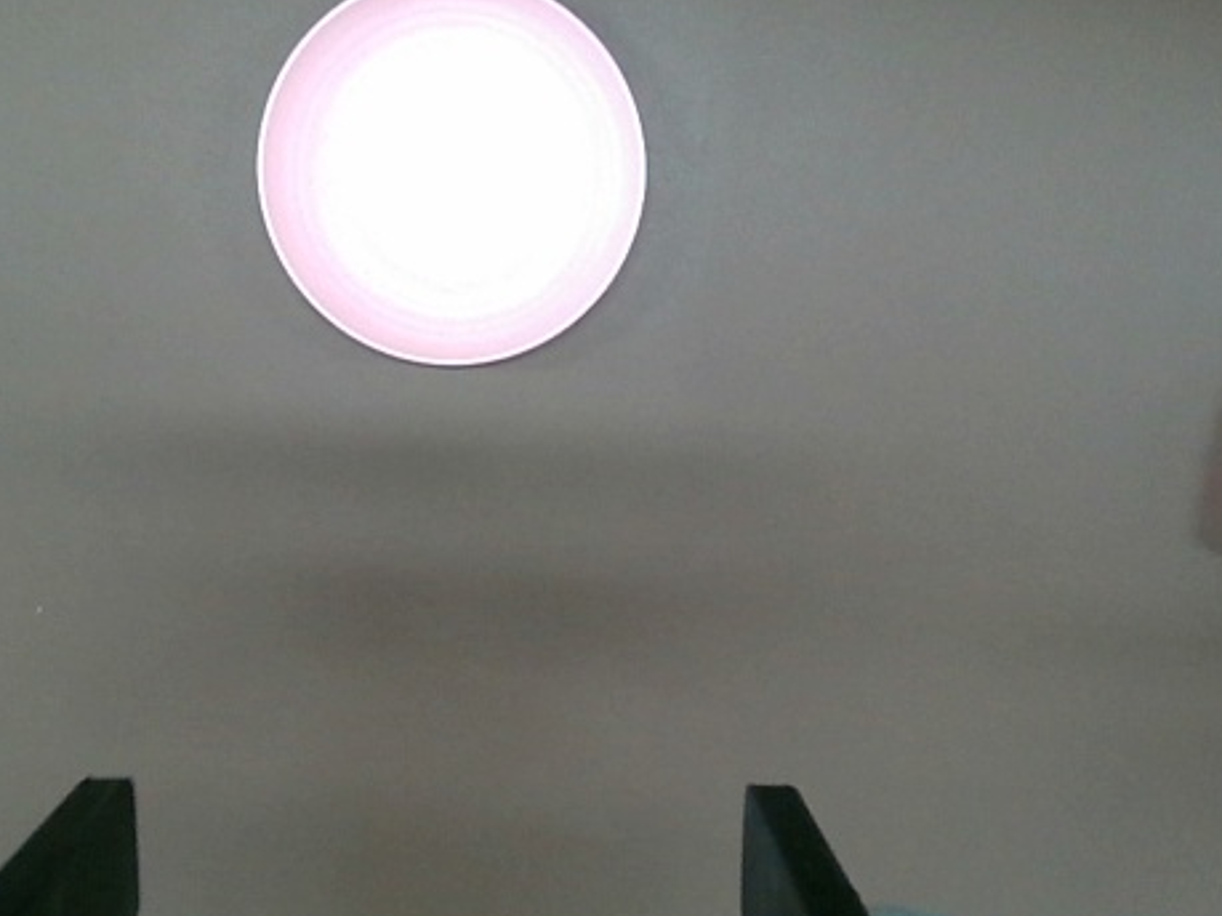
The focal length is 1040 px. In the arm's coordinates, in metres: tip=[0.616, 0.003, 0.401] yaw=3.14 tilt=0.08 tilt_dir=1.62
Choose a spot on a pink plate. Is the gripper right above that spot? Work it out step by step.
Pink plate: pixel (451, 142)
Going straight down, the gripper lands at: (487, 403)
Gap right in the image ≈ -0.014 m
Gap up in the image ≈ 0.138 m
Image right, in the arm's axes = (cos(yaw), sin(yaw)) = (cos(3.14), sin(3.14)) = (-1.000, 0.002)
Image up, in the arm's axes = (-sin(yaw), cos(yaw)) = (-0.002, -1.000)
Move = gap right * image right + gap up * image up = -0.014 * (-1.000, 0.002) + 0.138 * (-0.002, -1.000) = (0.014, -0.138) m
Goal = tip + move = (0.616, 0.003) + (0.014, -0.138) = (0.630, -0.135) m
Length of the move = sqrt(0.014^2 + (-0.138)^2) = 0.139 m
Lined up (within 0.02 m)? 0.139 >= 0.02, so no
